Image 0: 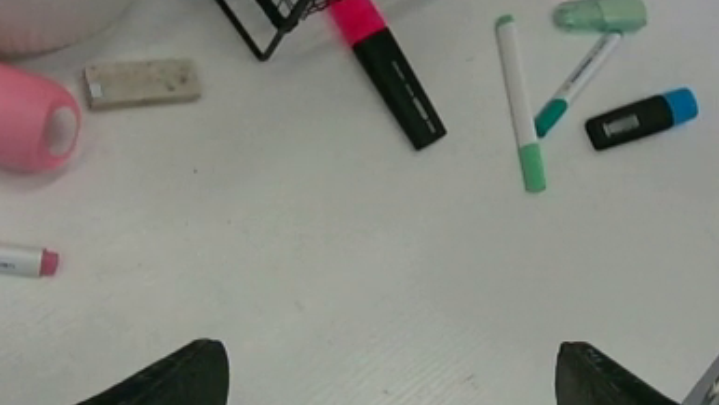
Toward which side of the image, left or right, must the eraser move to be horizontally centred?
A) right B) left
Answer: A)
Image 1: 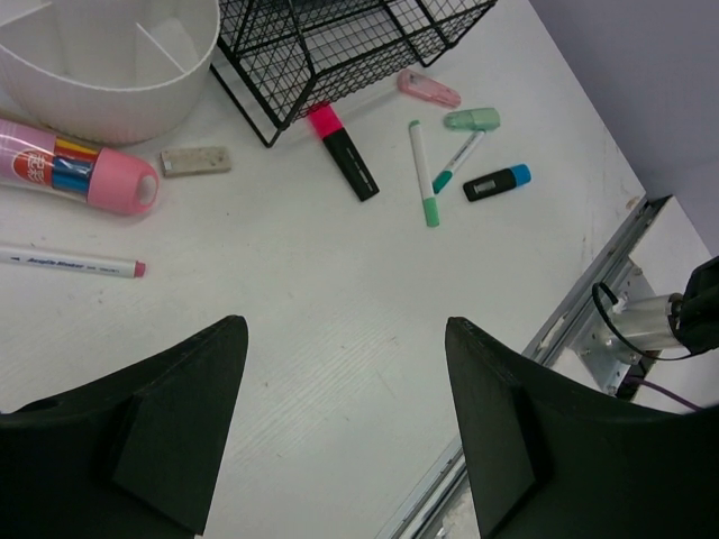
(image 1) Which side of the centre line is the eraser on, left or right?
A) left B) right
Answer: A)
